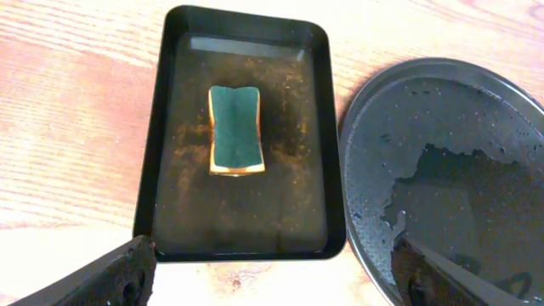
Query: Is the sponge narrow enough for the robot's fingers, which open to 1 inch? Format: JSON
Result: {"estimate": false}
Query: Identify the direction, left or right, in which the small rectangular tray at <167, 170> must move to be horizontally centred in the picture. Format: JSON
Result: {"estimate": "right"}
